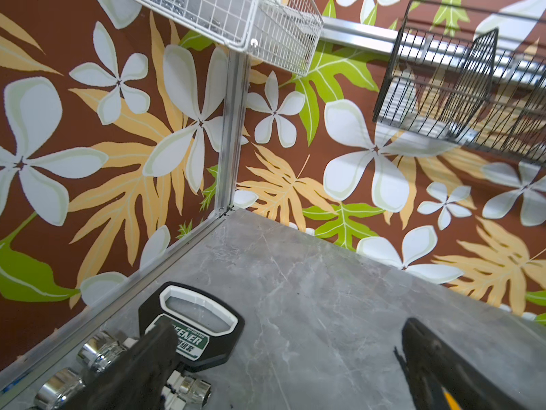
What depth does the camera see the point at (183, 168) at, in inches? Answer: approximately 17.7 inches
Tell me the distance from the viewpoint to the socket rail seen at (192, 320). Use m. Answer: approximately 0.307 metres
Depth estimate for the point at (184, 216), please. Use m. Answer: approximately 0.507 metres
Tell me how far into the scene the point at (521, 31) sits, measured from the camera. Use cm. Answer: approximately 32.4 centimetres
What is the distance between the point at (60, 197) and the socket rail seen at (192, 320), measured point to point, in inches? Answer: approximately 7.9 inches
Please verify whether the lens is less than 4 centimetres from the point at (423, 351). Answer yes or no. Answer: no
